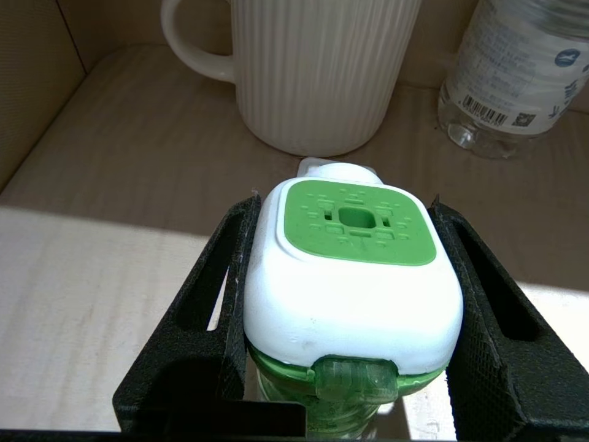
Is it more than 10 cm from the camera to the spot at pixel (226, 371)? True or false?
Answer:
False.
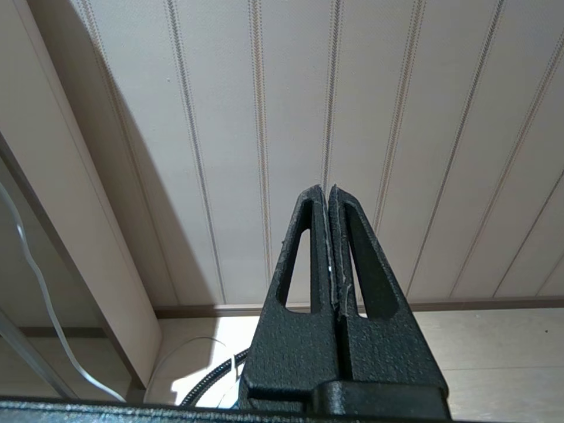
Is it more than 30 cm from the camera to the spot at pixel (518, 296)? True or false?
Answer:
True.
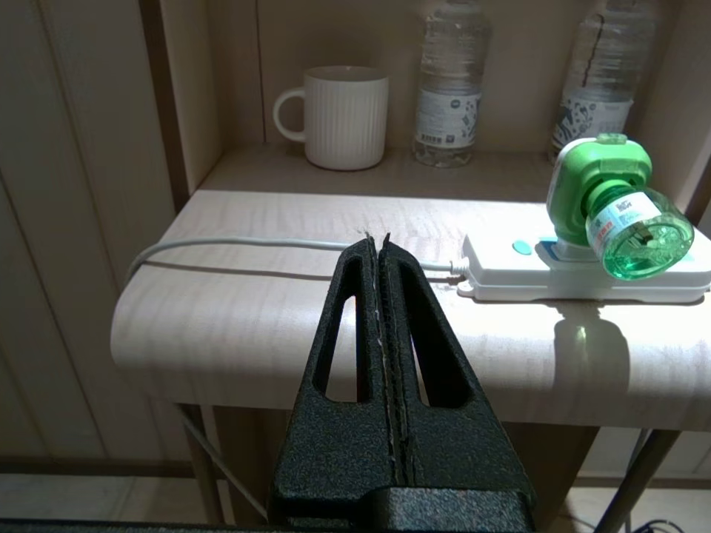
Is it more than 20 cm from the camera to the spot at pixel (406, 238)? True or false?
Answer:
True.
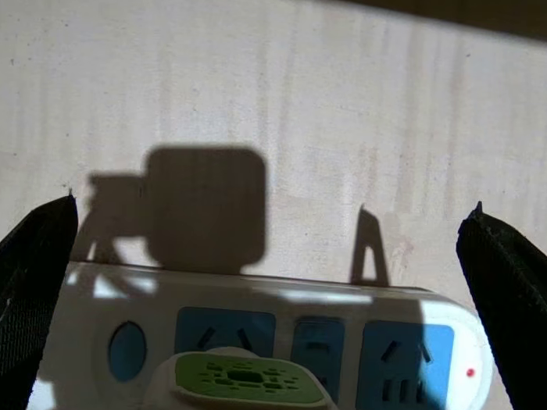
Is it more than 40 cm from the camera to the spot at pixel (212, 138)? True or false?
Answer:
False.
